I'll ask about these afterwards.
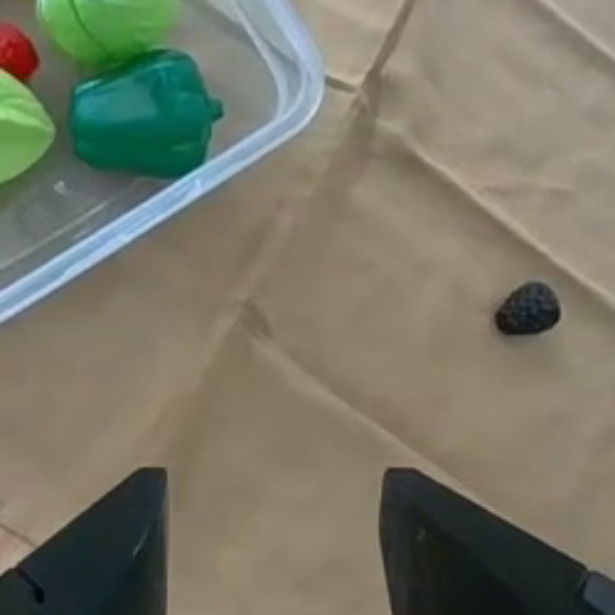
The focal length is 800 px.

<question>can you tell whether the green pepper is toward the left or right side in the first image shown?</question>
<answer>Left.</answer>
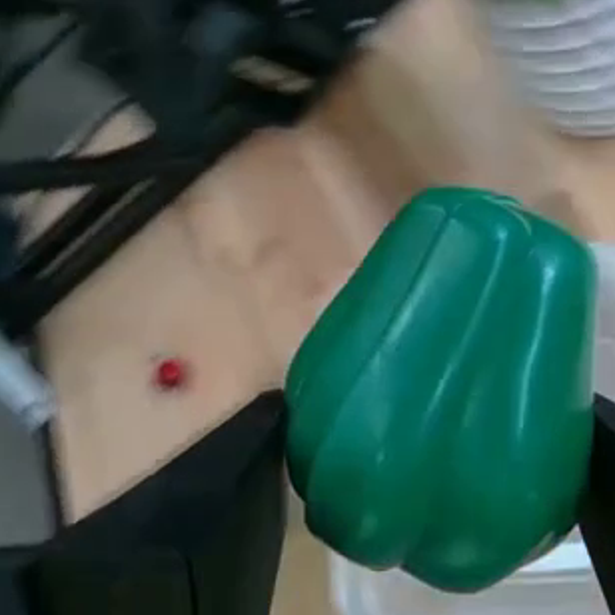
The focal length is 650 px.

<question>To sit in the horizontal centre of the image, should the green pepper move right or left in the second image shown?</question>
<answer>Left.</answer>
